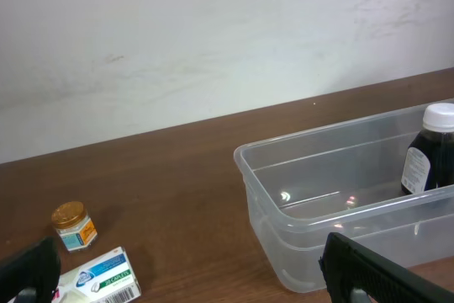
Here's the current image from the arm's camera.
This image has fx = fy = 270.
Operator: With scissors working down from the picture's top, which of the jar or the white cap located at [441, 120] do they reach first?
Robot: the white cap
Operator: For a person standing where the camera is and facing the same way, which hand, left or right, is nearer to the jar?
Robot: left
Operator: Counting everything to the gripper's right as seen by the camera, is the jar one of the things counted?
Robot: no
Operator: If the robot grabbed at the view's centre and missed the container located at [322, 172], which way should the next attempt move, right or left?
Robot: right
